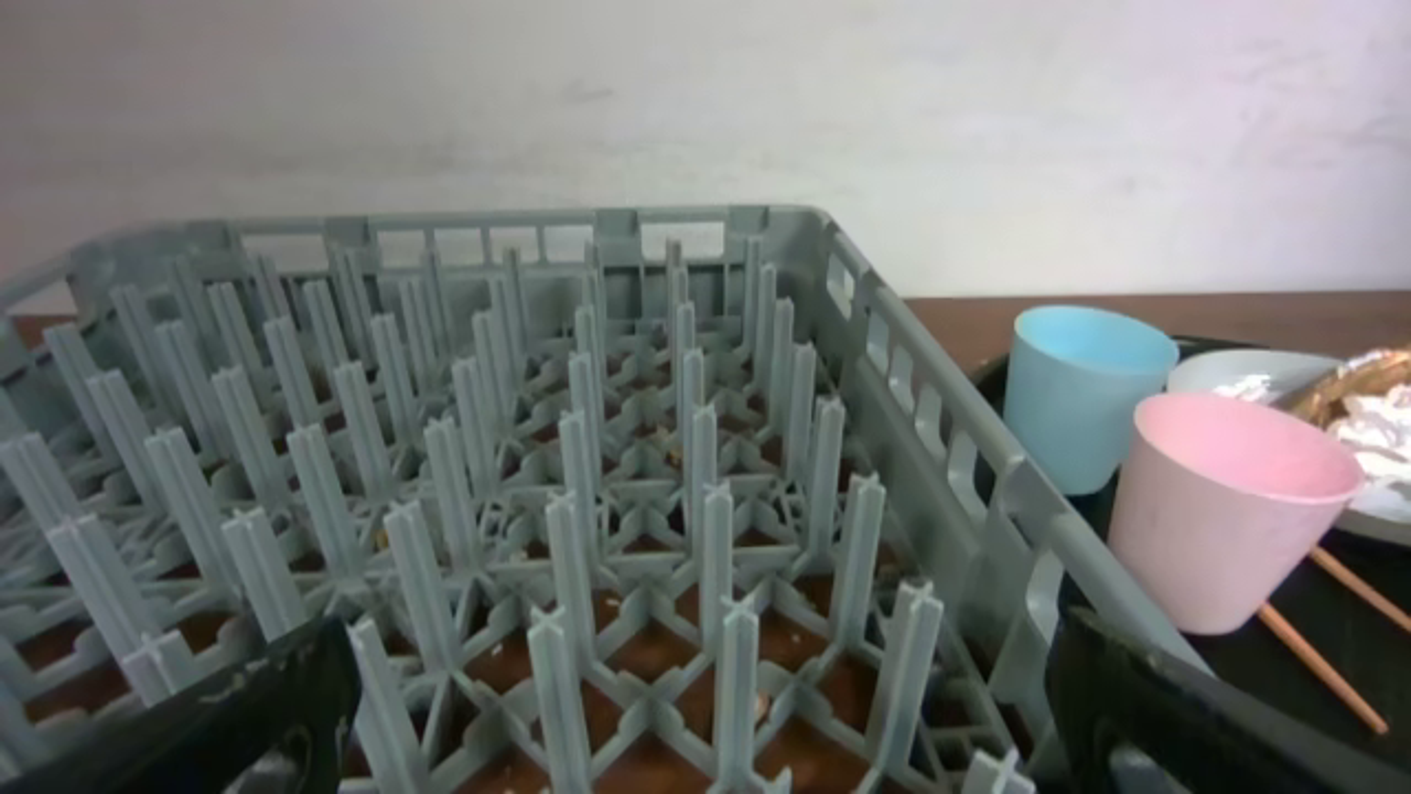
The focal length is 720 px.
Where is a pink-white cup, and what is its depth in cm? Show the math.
Position in the image: (1207, 570)
Endpoints: (1136, 430), (1295, 566)
Apparent size = √((1295 − 1136)² + (566 − 430)²) = 209 px
Real size ≈ 7.9 cm
Distance = focal length × real size / apparent size = 720 × 7.9 / 209 = 27.2 cm
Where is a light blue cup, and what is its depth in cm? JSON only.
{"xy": [1074, 387], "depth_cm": 34.9}
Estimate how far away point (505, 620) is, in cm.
29.6
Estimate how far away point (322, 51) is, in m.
0.515
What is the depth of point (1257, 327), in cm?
58.6
